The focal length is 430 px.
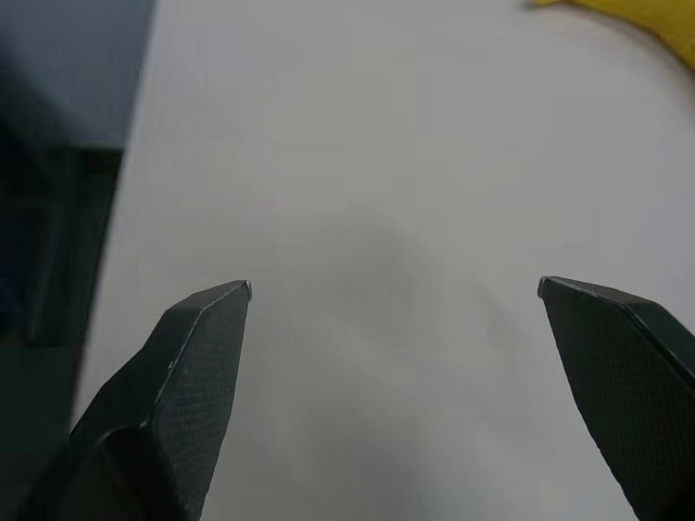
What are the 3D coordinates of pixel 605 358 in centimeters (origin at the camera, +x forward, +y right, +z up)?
(7.6, 4.6, -1.8)

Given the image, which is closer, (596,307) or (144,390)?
(144,390)

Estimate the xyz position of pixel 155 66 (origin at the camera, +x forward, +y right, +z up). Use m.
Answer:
(0.251, -0.112, 0.115)

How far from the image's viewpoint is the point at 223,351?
0.082 m

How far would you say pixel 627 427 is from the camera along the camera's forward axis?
0.070m

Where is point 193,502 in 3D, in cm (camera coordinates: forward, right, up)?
(6.5, -2.3, -3.7)

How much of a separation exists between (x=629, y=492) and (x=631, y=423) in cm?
1.2

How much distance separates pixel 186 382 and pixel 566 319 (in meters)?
0.076

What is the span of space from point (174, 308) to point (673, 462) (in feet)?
0.262

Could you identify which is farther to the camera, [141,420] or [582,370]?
[582,370]

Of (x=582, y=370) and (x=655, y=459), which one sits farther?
(x=582, y=370)

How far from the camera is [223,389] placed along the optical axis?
8.0cm

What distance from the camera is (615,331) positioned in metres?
0.073

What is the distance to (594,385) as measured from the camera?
0.079 m

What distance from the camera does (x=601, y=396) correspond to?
0.077 m

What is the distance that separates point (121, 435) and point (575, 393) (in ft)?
0.271

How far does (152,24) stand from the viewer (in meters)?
0.304

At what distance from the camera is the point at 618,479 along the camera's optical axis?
2.85 inches

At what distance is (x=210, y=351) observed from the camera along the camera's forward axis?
7.4 centimetres

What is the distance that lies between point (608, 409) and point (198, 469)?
0.070 m
